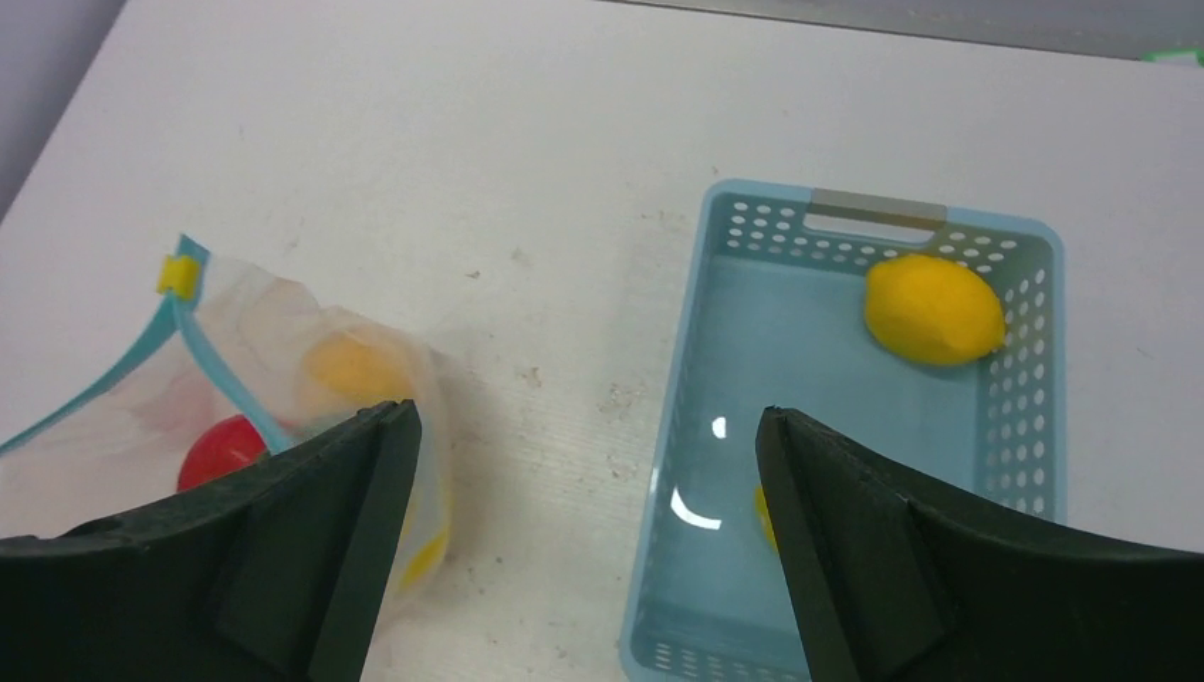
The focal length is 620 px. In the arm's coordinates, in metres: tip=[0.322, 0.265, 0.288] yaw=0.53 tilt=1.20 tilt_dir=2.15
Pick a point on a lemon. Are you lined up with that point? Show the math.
Lemon: pixel (934, 309)
Going straight down, the gripper lands at: (643, 501)
Gap right in the picture ≈ 0.181 m
Gap up in the picture ≈ 0.105 m
Picture right, in the arm's axes = (cos(yaw), sin(yaw)) = (cos(0.53), sin(0.53)) = (0.863, 0.506)
Picture up, in the arm's axes = (-sin(yaw), cos(yaw)) = (-0.506, 0.863)
Move = gap right × picture right + gap up × picture up = 0.181 × (0.863, 0.506) + 0.105 × (-0.506, 0.863) = (0.103, 0.182) m
Target = tip + move = (0.322, 0.265) + (0.103, 0.182) = (0.425, 0.447) m
Length of the move = √(0.103² + 0.182²) = 0.209 m
Lined up (within 0.02 m)? 0.209 ≥ 0.02, so no
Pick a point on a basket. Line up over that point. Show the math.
Basket: pixel (775, 341)
Going straight down, the gripper lands at: (643, 501)
Gap right in the picture ≈ 0.097 m
Gap up in the picture ≈ 0.108 m
Picture right, in the arm's axes = (cos(yaw), sin(yaw)) = (cos(0.53), sin(0.53)) = (0.863, 0.506)
Picture up, in the arm's axes = (-sin(yaw), cos(yaw)) = (-0.506, 0.863)
Move = gap right × picture right + gap up × picture up = 0.097 × (0.863, 0.506) + 0.108 × (-0.506, 0.863) = (0.029, 0.142) m
Target = tip + move = (0.322, 0.265) + (0.029, 0.142) = (0.351, 0.407) m
Length of the move = √(0.029² + 0.142²) = 0.145 m
Lined up to begin with (within 0.02 m)? 0.145 ≥ 0.02, so no
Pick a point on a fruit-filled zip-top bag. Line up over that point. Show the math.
Fruit-filled zip-top bag: pixel (249, 397)
Going straight down, the gripper lands at: (643, 501)
Gap right in the picture ≈ -0.119 m
Gap up in the picture ≈ 0.017 m
Picture right, in the arm's axes = (cos(yaw), sin(yaw)) = (cos(0.53), sin(0.53)) = (0.863, 0.506)
Picture up, in the arm's axes = (-sin(yaw), cos(yaw)) = (-0.506, 0.863)
Move = gap right × picture right + gap up × picture up = -0.119 × (0.863, 0.506) + 0.017 × (-0.506, 0.863) = (-0.111, -0.046) m
Target = tip + move = (0.322, 0.265) + (-0.111, -0.046) = (0.211, 0.219) m
Length of the move = √((-0.111)² + (-0.046)²) = 0.120 m
Lined up to begin with (within 0.02 m)? 0.120 ≥ 0.02, so no
